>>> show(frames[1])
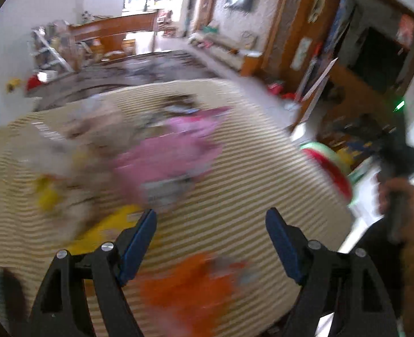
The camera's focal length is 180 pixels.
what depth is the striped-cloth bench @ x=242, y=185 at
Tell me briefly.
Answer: Roughly 0.9ft.
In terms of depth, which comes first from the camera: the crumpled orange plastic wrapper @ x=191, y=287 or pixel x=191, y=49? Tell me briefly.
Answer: That would be the crumpled orange plastic wrapper @ x=191, y=287.
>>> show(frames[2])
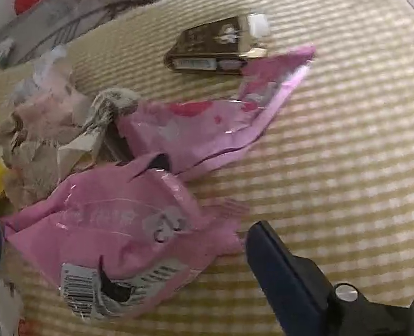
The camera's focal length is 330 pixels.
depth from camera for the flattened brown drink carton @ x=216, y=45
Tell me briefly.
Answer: 0.9ft.
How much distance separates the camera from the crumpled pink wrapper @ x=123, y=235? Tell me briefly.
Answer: The depth is 0.5ft.
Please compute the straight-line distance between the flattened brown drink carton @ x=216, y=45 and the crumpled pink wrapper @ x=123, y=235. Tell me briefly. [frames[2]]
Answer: Around 0.6ft, point to point.
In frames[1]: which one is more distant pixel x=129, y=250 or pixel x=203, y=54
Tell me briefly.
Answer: Looks like pixel x=203, y=54.
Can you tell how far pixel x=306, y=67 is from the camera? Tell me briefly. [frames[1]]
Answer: I'd say 6.0ft.
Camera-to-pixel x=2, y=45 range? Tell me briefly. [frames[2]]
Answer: Depth: 1.7ft.
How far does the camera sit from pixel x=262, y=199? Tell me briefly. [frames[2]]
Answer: Approximately 0.7ft.
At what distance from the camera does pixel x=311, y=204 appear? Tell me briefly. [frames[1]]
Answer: That's 0.9ft.
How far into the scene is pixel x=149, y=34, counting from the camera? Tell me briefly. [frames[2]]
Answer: Close to 1.2ft.
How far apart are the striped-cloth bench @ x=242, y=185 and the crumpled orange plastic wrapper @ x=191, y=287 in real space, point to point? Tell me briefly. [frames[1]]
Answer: The distance is about 0.6ft.
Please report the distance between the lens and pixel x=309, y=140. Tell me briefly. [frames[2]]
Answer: Maybe 0.7ft.
